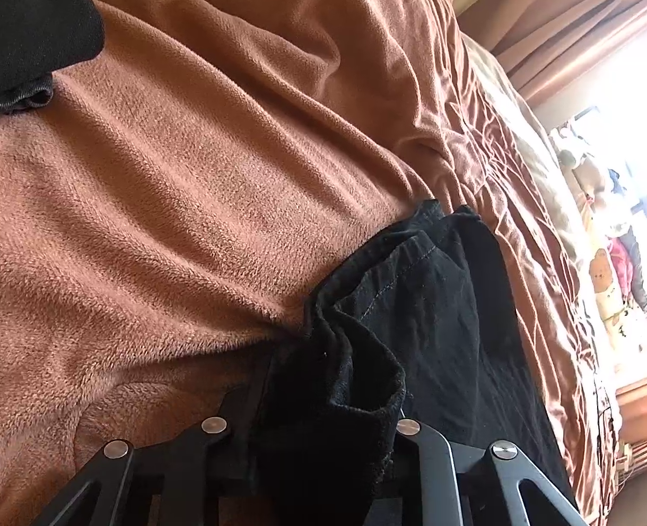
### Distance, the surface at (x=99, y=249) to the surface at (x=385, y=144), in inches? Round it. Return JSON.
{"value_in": 9}

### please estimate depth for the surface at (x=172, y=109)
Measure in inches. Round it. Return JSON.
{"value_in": 5}

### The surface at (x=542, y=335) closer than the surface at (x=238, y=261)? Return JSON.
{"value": false}

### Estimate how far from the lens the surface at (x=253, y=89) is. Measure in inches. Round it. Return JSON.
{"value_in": 7}

